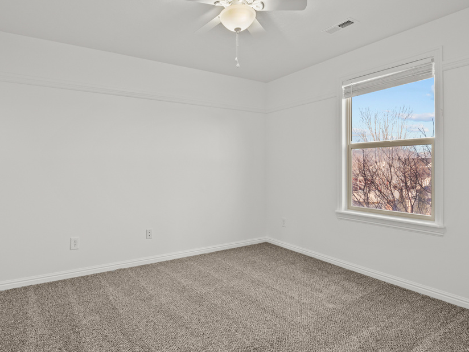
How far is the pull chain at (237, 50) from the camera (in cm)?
186.0
